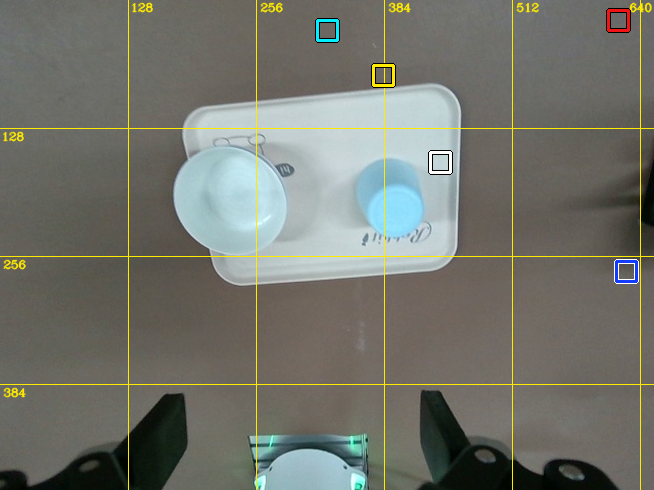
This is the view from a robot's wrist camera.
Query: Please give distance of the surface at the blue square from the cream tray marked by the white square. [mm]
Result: approximately 292 millimetres
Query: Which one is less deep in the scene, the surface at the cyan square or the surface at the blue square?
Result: the surface at the cyan square
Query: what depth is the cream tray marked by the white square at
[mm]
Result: approximately 454 millimetres
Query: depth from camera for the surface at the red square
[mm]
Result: approximately 395 millimetres
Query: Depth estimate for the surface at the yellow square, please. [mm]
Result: approximately 420 millimetres
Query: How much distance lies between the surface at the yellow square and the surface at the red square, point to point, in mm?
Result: approximately 238 millimetres
